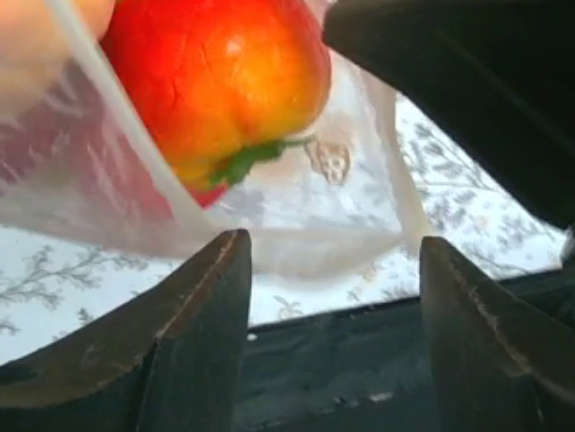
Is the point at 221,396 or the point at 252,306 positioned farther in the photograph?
the point at 252,306

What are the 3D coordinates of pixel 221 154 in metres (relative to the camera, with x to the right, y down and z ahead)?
(-0.019, -0.018, 0.200)

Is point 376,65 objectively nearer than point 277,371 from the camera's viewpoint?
Yes

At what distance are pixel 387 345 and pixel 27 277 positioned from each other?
238 millimetres

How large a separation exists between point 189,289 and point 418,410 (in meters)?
0.43

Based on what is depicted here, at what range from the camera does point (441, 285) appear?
115 mm

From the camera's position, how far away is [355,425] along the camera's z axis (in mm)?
478

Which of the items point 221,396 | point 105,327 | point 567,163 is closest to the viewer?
point 105,327

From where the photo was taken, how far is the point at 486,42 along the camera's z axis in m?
0.14

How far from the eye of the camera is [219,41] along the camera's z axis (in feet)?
0.60

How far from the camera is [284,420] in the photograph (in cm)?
45.4

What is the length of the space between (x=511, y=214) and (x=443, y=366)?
0.41 metres

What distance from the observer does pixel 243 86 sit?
185 mm

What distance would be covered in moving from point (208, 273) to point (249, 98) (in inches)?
3.17

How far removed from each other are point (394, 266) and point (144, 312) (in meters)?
0.38

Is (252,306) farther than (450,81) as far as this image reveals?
Yes

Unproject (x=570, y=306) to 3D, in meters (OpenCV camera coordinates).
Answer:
(0.224, 0.072, 0.531)

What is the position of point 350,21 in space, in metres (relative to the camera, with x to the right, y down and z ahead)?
(0.016, -0.048, 0.168)

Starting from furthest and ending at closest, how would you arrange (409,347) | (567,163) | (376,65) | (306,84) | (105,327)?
(409,347) → (306,84) → (376,65) → (567,163) → (105,327)

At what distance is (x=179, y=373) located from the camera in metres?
0.09

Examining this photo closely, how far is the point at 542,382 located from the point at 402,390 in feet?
1.44

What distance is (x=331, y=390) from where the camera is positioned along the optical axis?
46.6cm

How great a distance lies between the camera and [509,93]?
148 millimetres
